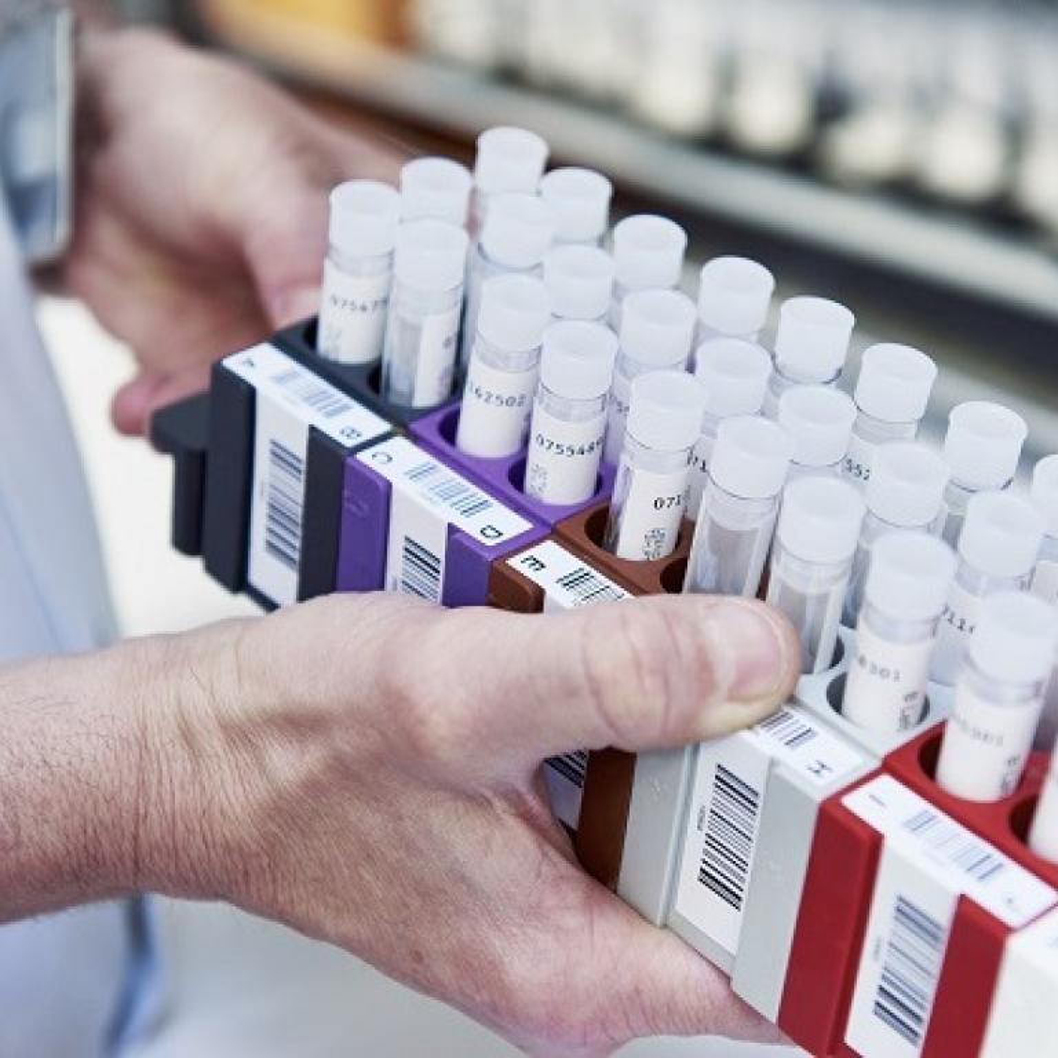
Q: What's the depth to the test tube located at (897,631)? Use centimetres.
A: Roughly 54.7 cm.
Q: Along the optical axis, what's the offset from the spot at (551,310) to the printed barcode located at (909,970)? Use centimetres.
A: Roughly -9.2 cm.
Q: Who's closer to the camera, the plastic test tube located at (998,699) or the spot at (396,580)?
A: The plastic test tube located at (998,699).
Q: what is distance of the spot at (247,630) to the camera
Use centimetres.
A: Roughly 60.9 cm.
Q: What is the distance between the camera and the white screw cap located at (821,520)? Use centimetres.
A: Roughly 55.7 cm.
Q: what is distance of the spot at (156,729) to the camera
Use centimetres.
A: Roughly 62.6 cm.
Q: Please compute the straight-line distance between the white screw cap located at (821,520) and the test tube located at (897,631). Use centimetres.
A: Roughly 2.6 cm.
